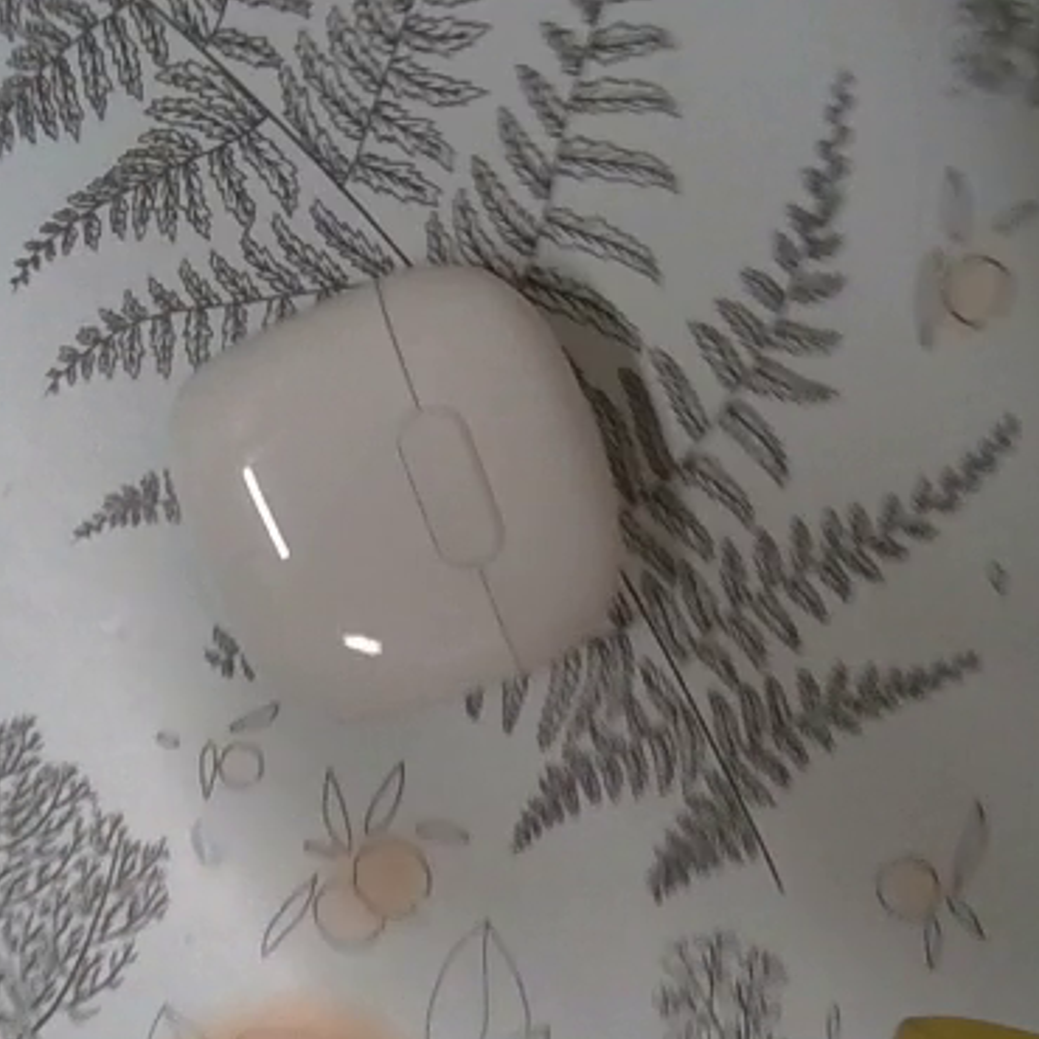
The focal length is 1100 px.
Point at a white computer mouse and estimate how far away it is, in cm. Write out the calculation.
Pixel: (391, 461)
Opposite edges: (207, 573), (593, 419)
Size in the image = sqrt((593 - 207)^2 + (573 - 419)^2) = 416 px
Actual size: about 4.5 cm
Depth = focal length * actual size / size in the image = 1100 * 4.5 / 416 = 11.9 cm
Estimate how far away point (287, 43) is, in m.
0.123
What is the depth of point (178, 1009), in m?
0.151
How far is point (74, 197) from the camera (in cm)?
12.8
